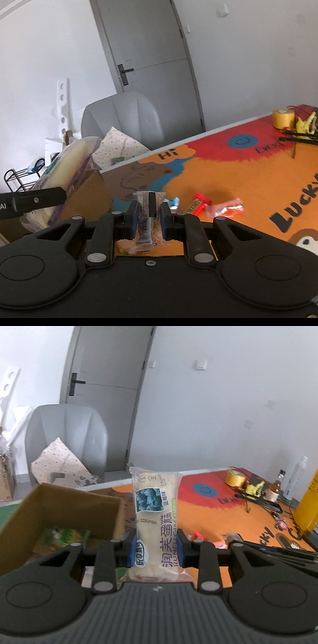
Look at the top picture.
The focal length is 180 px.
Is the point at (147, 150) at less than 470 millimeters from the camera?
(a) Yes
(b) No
(b)
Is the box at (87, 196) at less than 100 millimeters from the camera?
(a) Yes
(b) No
(b)
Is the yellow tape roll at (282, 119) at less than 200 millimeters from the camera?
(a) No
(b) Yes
(a)
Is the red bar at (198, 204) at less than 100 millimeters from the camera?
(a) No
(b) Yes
(a)
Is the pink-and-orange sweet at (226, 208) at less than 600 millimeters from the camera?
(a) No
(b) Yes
(b)
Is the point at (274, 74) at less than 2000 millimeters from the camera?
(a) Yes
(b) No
(a)
